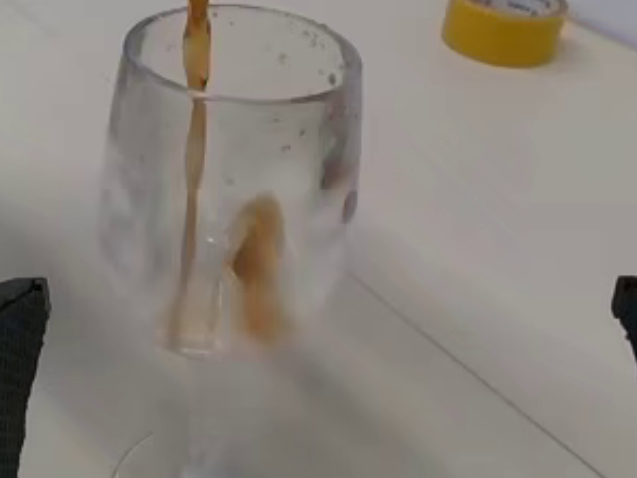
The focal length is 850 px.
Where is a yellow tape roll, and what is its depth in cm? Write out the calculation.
Location: (504, 20)
Edges: (445, 10), (561, 33)
Size in pixels = √((561 − 445)² + (33 − 10)²) = 118 px
Real size ≈ 8.4 cm
Distance from the camera = focal length × real size ÷ size in pixels = 850 × 8.4 ÷ 118 = 60.5 cm
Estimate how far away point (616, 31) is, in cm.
67.5
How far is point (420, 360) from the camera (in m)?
0.373
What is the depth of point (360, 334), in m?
0.384
